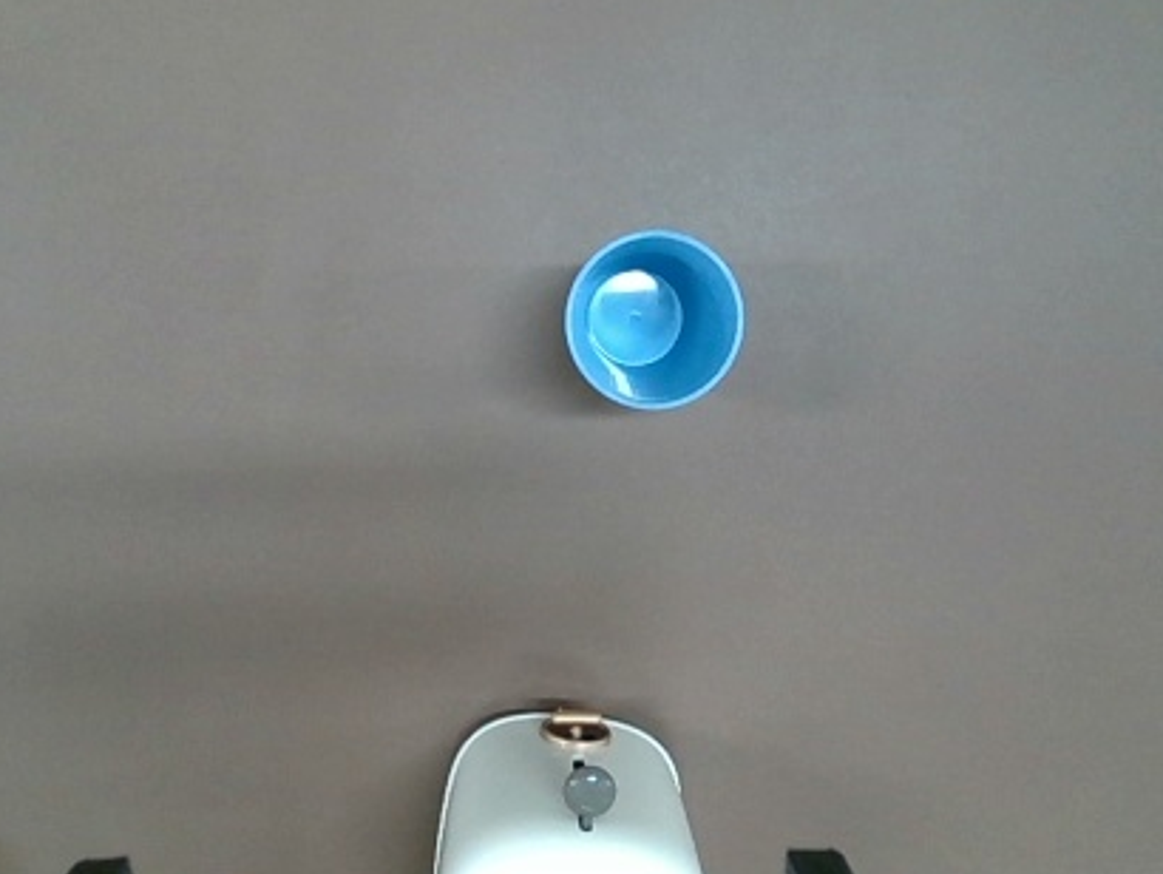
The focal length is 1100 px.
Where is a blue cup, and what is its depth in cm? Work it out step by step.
Position in the image: (656, 299)
Edges: (653, 231), (653, 410)
Size in pixels = 410 − 231 = 179 px
Actual size ≈ 8.9 cm
Depth = focal length × actual size / size in pixels = 1100 × 8.9 / 179 = 54.7 cm
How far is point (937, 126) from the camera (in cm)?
59.9
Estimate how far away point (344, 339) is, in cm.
62.1
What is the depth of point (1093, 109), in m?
0.596
